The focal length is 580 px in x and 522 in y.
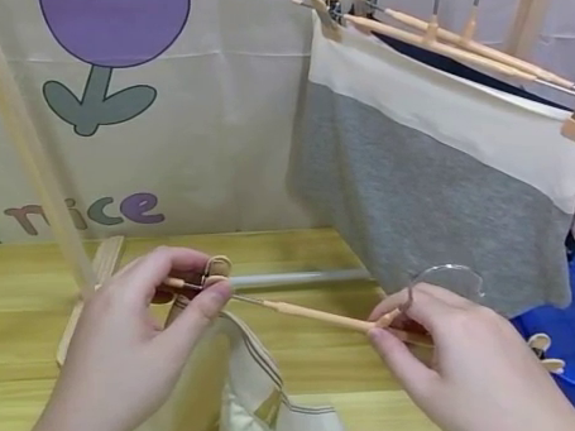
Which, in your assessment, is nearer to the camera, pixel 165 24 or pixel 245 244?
pixel 165 24

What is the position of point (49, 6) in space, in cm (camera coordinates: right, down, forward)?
(-23.0, -22.3, 52.9)

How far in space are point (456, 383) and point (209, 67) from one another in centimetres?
41.7

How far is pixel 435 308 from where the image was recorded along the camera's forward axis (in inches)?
14.34

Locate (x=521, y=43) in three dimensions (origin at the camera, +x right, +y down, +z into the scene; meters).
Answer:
(0.177, -0.144, 0.434)

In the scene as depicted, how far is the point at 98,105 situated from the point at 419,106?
0.348m

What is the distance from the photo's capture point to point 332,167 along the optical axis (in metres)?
0.598

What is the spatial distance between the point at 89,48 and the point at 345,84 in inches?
10.39

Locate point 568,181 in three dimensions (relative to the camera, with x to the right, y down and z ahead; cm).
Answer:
(18.6, -2.6, 39.2)

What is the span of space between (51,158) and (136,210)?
139 millimetres

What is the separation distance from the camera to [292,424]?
50.9 cm

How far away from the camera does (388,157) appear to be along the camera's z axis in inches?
20.66

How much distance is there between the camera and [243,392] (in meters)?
0.405

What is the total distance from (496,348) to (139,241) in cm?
54.9

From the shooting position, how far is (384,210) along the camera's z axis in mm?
550

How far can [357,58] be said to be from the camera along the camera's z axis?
1.650 ft

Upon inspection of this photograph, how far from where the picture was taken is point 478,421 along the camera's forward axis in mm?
335

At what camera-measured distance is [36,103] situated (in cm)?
60.5

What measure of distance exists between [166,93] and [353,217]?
25.0 cm
